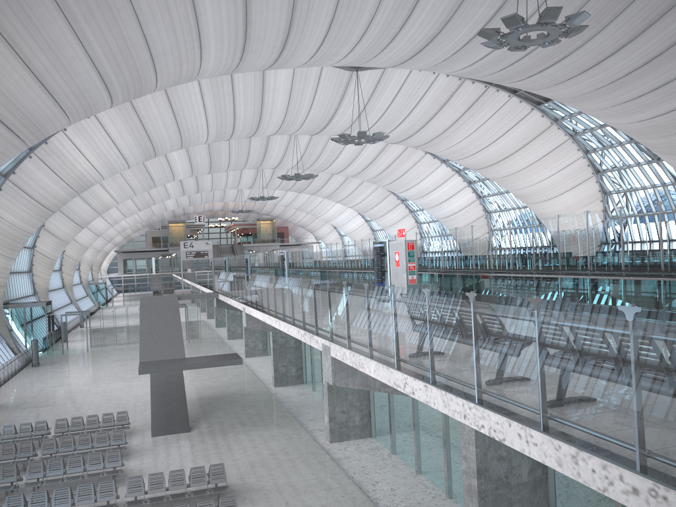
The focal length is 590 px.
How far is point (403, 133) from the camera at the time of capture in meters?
48.9

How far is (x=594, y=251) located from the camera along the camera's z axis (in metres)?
12.7

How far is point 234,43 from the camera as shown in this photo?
1013 inches

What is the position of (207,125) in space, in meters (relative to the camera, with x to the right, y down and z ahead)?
(-9.41, -9.22, 42.27)

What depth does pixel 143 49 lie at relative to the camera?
2347cm

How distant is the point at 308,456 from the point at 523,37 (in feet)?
56.1

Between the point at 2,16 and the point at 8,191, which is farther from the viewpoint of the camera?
the point at 8,191

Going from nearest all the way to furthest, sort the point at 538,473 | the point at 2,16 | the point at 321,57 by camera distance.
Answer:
the point at 538,473
the point at 2,16
the point at 321,57

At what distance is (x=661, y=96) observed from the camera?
32.9 m

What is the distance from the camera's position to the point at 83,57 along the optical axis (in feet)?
72.8

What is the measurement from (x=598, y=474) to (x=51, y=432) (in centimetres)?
2402

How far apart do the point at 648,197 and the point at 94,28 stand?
42300 mm

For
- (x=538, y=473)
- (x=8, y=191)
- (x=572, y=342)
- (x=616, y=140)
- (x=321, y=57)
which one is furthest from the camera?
(x=616, y=140)

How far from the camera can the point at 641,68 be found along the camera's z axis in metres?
31.3

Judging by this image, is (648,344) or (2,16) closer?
(648,344)

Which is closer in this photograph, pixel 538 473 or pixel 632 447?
pixel 632 447

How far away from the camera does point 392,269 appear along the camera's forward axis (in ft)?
53.2

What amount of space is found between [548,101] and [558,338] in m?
43.4

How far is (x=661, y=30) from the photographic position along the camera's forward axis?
28.8 meters

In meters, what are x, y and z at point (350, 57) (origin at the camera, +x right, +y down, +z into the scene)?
(0.68, -10.29, 30.79)

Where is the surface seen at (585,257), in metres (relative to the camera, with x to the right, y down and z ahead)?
(5.46, 0.08, 12.93)

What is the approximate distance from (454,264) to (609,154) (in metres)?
34.5

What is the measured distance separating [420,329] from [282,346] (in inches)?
954
